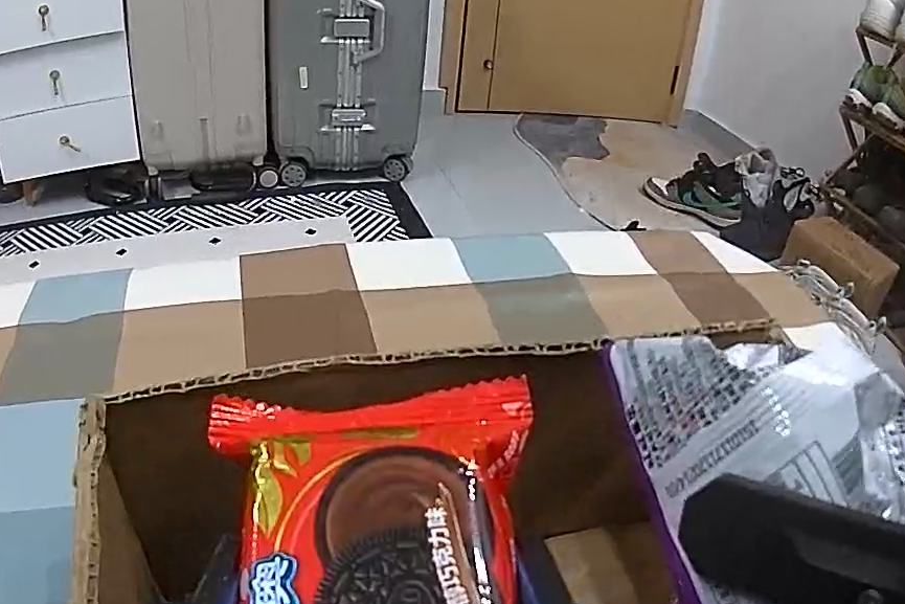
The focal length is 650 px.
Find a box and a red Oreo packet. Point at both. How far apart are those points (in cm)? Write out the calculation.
Box: at (821, 243), depth ≈ 146.9 cm
Red Oreo packet: at (380, 555), depth ≈ 10.1 cm
Gap in the image plane ≈ 130.2 cm
Depth gap = 146.9 − 10.1 = 136.8 cm
Distance = √(gap in the image plane² + depth gap²) = √(130.2² + 136.8²) = 188.9 cm
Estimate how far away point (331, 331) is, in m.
0.391
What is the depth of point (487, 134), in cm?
220.8
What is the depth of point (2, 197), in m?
1.644
